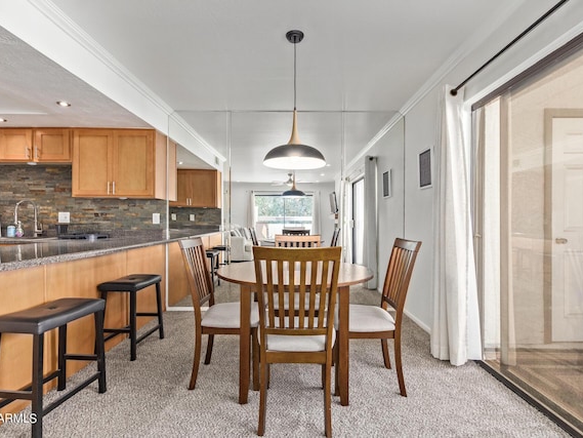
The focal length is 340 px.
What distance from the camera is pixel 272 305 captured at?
165 centimetres

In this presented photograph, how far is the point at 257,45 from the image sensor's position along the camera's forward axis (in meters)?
2.60

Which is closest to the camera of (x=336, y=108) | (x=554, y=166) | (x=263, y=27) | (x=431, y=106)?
(x=554, y=166)

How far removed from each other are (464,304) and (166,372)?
7.32 ft

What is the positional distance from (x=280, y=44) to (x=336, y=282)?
6.11 ft

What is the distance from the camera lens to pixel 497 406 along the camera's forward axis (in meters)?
2.01

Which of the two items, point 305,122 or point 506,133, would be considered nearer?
point 506,133

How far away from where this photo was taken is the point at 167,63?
2905 millimetres

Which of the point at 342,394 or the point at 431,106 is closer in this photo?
the point at 342,394

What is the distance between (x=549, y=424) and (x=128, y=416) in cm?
227

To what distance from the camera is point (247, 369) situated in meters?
2.01

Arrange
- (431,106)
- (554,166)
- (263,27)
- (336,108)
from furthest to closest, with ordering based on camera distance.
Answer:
1. (336,108)
2. (431,106)
3. (263,27)
4. (554,166)

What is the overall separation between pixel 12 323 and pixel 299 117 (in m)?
3.41

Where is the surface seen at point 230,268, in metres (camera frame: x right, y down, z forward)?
(-0.44, 0.35, 2.47)

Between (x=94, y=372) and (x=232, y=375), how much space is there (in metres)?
0.99

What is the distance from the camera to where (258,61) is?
2841mm

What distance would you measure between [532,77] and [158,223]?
396 centimetres

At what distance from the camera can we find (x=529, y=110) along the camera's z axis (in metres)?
2.18

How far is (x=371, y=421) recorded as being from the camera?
6.11ft

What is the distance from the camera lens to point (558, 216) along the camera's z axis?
75.3 inches

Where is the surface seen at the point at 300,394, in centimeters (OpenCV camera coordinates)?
(6, 109, 215)

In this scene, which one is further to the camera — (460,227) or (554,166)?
(460,227)

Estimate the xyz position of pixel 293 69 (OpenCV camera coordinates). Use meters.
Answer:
(0.02, -1.30, 2.99)
